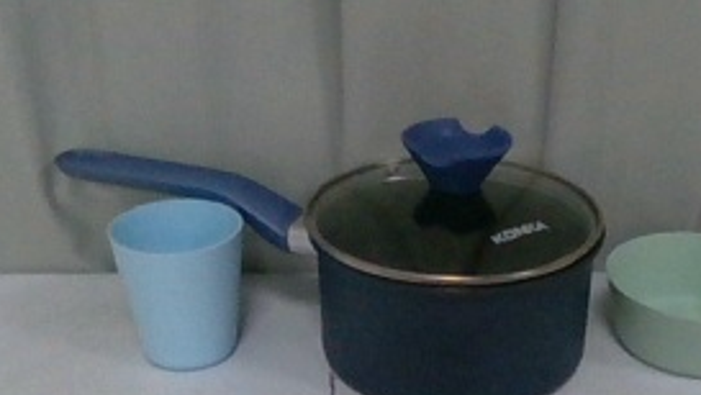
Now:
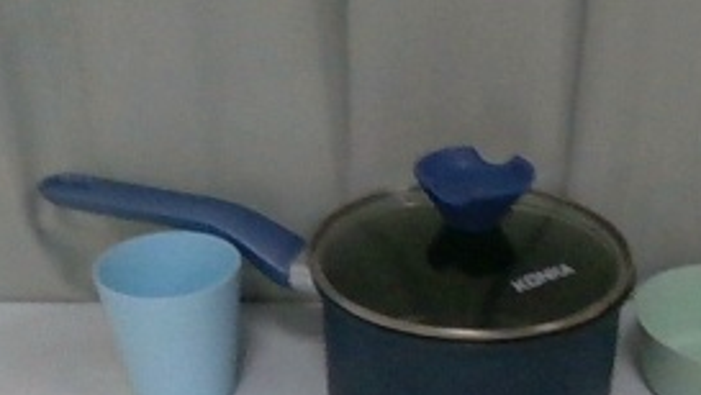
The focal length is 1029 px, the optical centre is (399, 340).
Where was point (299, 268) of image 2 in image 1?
[296, 231]
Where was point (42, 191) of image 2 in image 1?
[58, 164]
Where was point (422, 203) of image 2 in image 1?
[410, 173]
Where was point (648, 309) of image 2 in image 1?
[619, 271]
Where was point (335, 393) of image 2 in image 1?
[329, 347]
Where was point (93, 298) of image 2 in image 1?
[106, 265]
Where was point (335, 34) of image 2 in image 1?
[329, 17]
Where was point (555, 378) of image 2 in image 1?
[531, 324]
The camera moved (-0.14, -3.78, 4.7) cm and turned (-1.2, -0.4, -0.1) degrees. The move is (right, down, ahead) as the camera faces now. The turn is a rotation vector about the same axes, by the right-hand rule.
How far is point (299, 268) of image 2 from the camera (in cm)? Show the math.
In image 1: (296, 231)
Lens distortion: small
Without the rotation = (296, 231) rotated by (1.2, 0.4, 0.1) degrees = (303, 209)
Shift in y = 209 - 268 = -59 px
Pixels from centre = 209 - 340 = -131 px
Depth = (focal length * move down - pixels from centre * move ahead) / shift = (1029 * (-3.78) - (-131) * 4.7) / (-59) = (-3889.62 - (-615.7)) / (-59) = -3273.92 / (-59) = 55.5 cm
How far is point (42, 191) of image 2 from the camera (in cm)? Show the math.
In image 1: (58, 164)
Lens distortion: small
Without the rotation = (58, 164) rotated by (1.2, 0.4, 0.1) degrees = (65, 142)
Shift in y = 142 - 191 = -49 px
Pixels from centre = 142 - 340 = -198 px
Depth = (focal length * move down - pixels from centre * move ahead) / shift = (1029 * (-3.78) - (-198) * 4.7) / (-49) = (-3889.62 - (-930.6)) / (-49) = -2959.02 / (-49) = 60.4 cm
